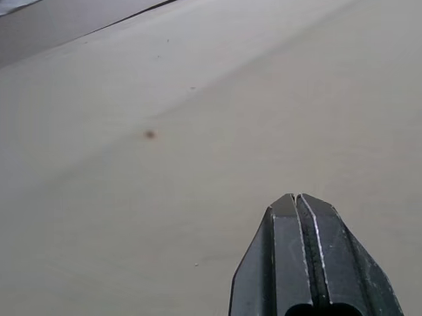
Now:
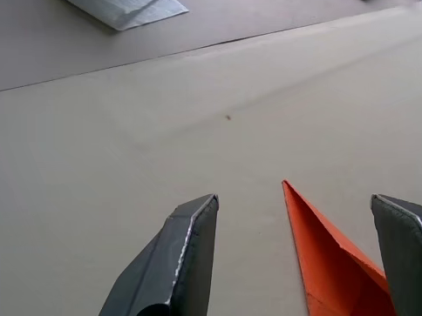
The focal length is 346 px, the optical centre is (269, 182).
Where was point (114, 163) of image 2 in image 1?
out of view
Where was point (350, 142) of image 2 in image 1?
[406, 125]
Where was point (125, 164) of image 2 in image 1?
out of view
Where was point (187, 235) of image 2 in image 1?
on the gripper
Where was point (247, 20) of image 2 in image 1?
out of view
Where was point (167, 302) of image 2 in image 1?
on the gripper
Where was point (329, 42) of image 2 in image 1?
out of view
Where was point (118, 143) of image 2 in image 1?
out of view
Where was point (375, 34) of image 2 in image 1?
out of view
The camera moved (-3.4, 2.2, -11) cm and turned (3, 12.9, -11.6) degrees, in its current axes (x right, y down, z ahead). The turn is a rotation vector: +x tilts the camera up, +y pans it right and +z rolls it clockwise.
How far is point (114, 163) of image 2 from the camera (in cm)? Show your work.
Same point in image 1: out of view, so can't triangulate
Depth ~ 15.2 cm
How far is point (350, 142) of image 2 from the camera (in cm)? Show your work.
Same point in image 1: (406, 125)
Lens distortion: small
With the camera's turn undone = (406, 125) rotated by (-3, -12.9, 11.6) degrees = (328, 166)
Shift in y = 166 - 142 = 24 px
Pixels from centre = 166 - 182 = -16 px
Depth = (focal length * move down - pixels from centre * move ahead) / shift = (346 * 2.2 - (-16) * (-11)) / 24 = (761.2 - 176) / 24 = 585.2 / 24 = 24.4 cm
